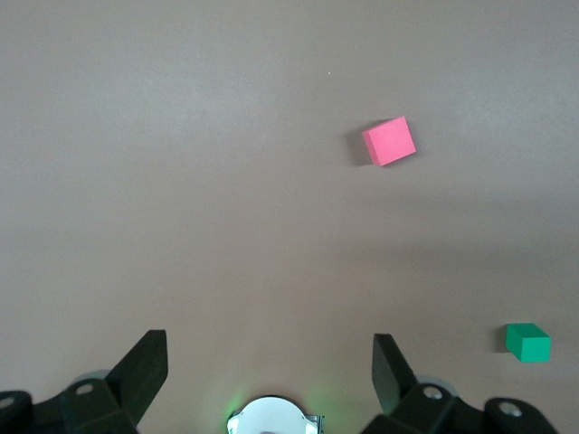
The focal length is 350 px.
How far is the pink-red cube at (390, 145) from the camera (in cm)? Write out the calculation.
Actual size ≈ 6.1 cm
Opposite edges: (382, 123), (396, 159)
Size in the image = √((396 − 382)² + (159 − 123)²) = 39 px
Depth = focal length × actual size ÷ size in the image = 350 × 6.1 ÷ 39 = 54.7 cm
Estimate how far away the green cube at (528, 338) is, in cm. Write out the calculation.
Actual size ≈ 7.1 cm
Opposite edges: (528, 323), (528, 362)
Size in the image = 362 − 323 = 39 px
Depth = focal length × actual size ÷ size in the image = 350 × 7.1 ÷ 39 = 63.7 cm
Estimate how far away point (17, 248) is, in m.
0.672
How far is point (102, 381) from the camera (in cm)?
10.9
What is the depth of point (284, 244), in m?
0.651
